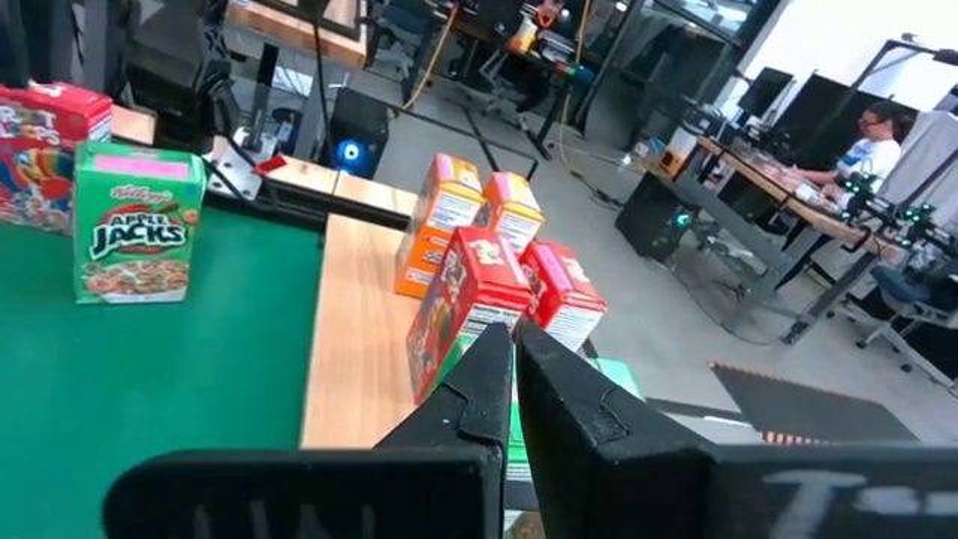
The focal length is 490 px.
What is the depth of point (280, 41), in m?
1.30
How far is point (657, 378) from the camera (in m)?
2.18
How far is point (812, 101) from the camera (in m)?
3.30
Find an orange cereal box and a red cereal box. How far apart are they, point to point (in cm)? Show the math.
Orange cereal box: pixel (511, 214), depth ≈ 43.2 cm
Red cereal box: pixel (54, 114), depth ≈ 36.1 cm
Gap in the image plane ≈ 35.3 cm
Depth gap = 43.2 - 36.1 = 7.1 cm
Straight-line distance = √(gap in the image plane² + depth gap²) = √(35.3² + 7.1²) = 36.0 cm
